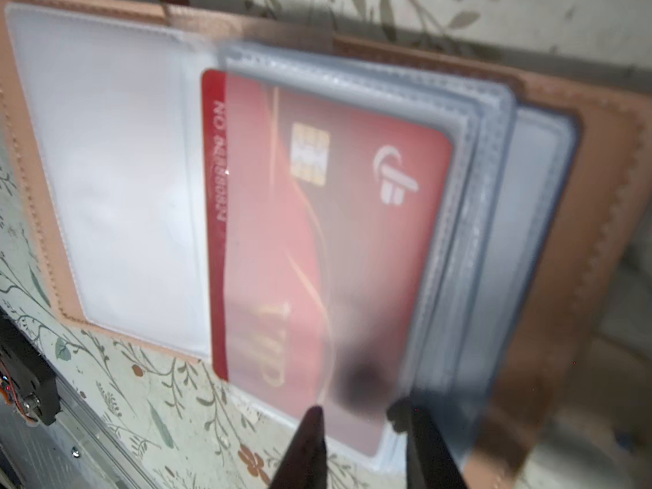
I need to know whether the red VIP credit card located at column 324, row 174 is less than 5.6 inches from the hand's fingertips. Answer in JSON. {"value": true}
